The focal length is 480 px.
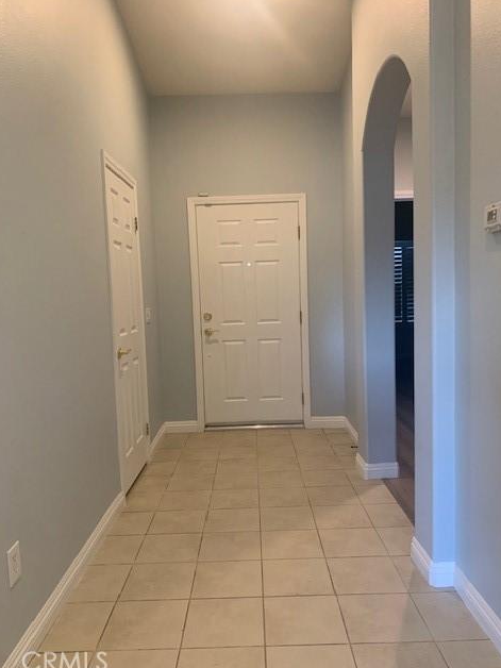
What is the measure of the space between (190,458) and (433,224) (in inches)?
97.8

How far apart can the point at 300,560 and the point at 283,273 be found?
8.34 ft

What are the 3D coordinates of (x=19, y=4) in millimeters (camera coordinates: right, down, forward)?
(-822, -1172, 1711)

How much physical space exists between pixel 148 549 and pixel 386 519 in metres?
1.21

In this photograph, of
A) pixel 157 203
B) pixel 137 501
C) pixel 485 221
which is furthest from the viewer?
pixel 157 203

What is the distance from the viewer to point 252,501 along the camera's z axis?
2769 mm

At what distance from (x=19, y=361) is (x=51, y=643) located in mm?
999

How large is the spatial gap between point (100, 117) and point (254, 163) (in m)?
1.68

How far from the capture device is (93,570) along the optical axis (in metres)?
2.13

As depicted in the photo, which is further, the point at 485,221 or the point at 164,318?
the point at 164,318

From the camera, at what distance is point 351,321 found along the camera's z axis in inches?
153

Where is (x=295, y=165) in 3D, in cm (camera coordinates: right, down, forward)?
(38, -143, 409)

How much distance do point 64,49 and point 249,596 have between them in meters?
2.46

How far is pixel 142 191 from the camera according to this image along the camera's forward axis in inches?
146

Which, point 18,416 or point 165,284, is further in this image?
point 165,284

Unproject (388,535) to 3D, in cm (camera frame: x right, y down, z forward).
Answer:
(67, 98, 233)

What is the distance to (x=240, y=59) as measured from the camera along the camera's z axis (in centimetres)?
356

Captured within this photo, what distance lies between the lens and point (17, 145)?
1.68m

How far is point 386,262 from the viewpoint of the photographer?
2.89m

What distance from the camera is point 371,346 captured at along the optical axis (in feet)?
9.57

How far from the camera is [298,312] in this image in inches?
165

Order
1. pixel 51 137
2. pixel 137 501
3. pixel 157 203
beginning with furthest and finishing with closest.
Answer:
1. pixel 157 203
2. pixel 137 501
3. pixel 51 137

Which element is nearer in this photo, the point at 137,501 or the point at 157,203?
the point at 137,501
